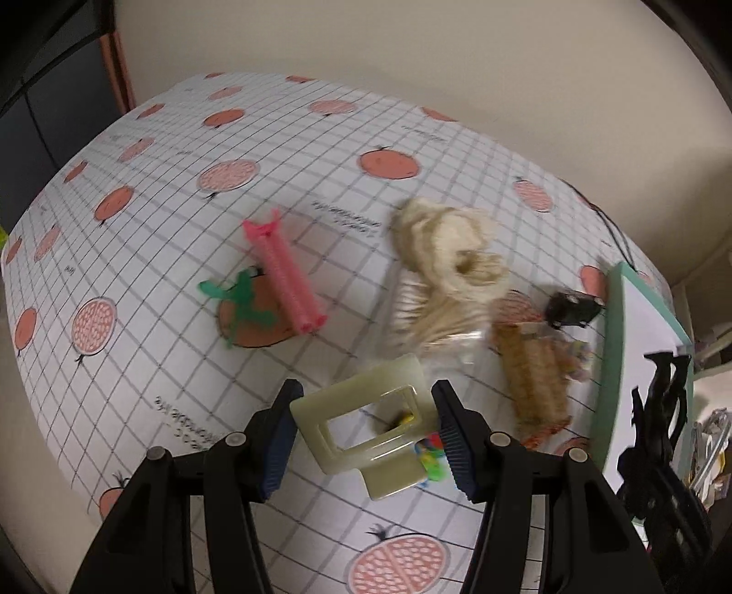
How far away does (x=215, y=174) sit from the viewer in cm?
25.8

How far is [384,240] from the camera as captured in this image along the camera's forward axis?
235mm

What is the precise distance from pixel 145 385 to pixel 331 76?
0.589 metres

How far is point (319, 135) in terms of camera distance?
0.302 metres

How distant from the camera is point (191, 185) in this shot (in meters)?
0.248

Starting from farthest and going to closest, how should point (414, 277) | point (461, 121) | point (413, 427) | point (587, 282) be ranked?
point (461, 121) → point (587, 282) → point (414, 277) → point (413, 427)

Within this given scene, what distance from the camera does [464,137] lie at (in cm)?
34.3

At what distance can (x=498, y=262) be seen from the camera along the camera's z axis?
182 millimetres

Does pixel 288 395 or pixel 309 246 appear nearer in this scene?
pixel 288 395

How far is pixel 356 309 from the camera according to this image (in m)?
0.205

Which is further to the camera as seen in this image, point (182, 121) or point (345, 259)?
point (182, 121)

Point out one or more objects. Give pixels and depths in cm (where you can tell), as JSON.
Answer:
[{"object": "box", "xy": [613, 366]}, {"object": "patterned tablecloth", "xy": [174, 192], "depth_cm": 24.2}, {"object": "pink roller clip", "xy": [284, 274], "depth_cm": 18.6}, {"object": "green clip", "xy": [243, 302], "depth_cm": 19.6}, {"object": "cream scrunchie", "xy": [453, 251], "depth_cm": 18.9}, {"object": "brown fuzzy clip", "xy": [531, 379], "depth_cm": 17.1}]

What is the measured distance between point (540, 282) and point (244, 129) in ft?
1.358

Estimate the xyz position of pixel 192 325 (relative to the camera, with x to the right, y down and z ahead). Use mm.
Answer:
(-131, 8, 185)

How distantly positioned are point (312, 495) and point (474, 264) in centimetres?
18.9

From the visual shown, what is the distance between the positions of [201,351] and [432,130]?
15.63 inches

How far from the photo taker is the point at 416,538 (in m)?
0.140

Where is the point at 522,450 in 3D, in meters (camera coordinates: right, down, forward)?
(0.045, 0.039, 0.065)
